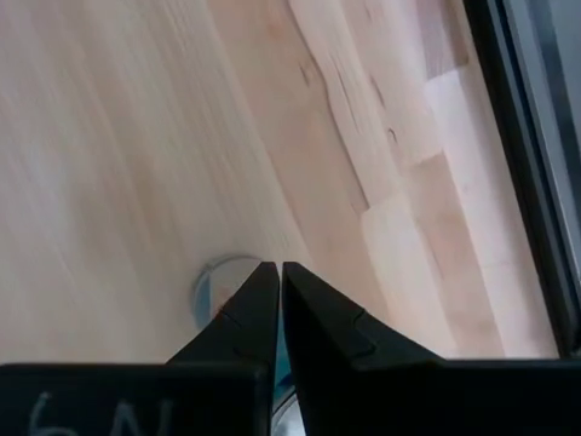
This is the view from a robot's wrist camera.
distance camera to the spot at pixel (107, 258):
19.9 cm
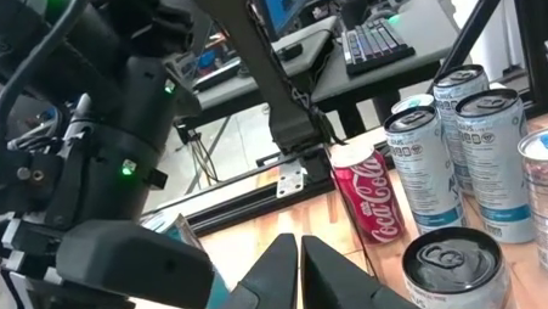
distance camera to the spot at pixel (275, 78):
56.9 cm
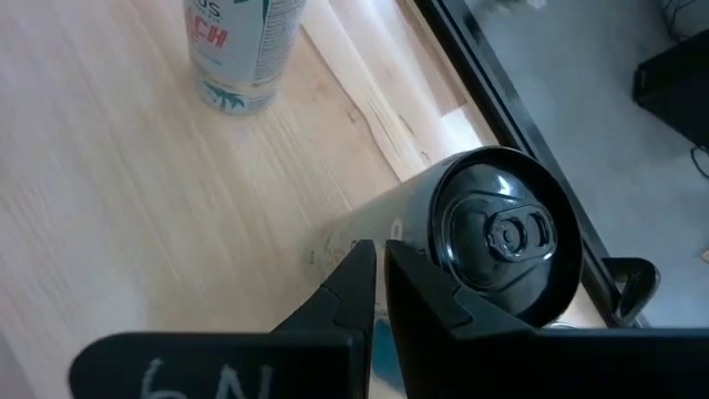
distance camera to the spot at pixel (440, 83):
36.9 cm
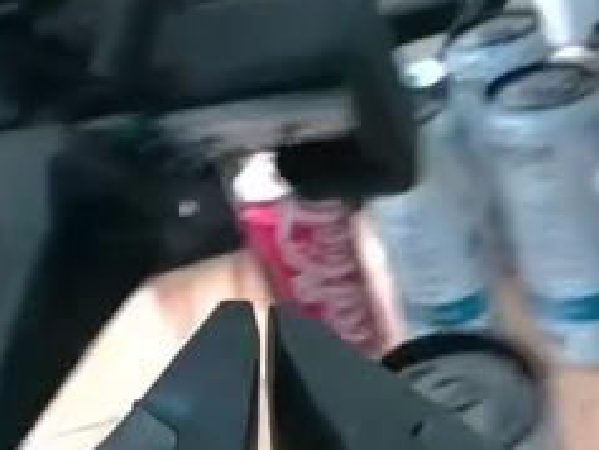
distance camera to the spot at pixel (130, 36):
18.9 cm
